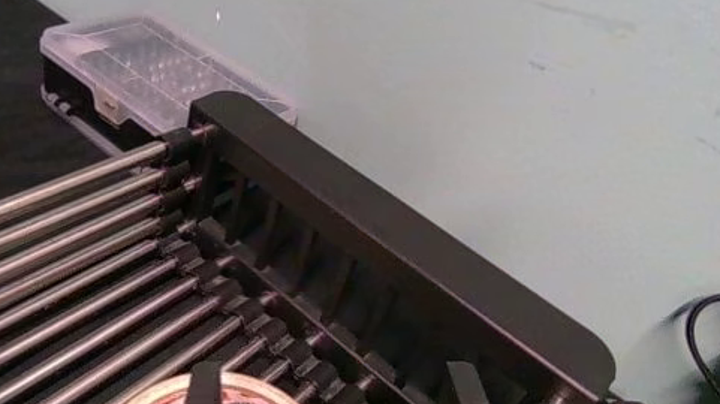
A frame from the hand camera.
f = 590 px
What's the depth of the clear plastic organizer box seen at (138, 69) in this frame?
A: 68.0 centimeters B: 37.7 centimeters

B: 37.7 centimeters

